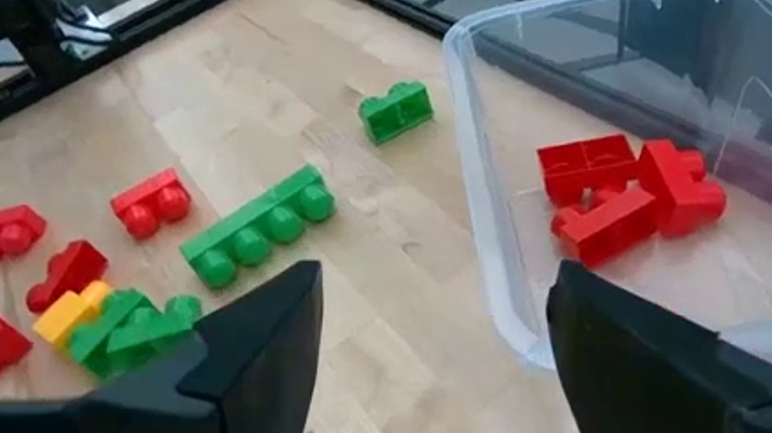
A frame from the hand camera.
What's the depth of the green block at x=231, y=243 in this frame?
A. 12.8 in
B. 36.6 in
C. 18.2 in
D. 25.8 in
C

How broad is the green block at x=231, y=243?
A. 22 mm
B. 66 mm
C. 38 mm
C

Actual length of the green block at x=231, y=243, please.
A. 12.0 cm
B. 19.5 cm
A

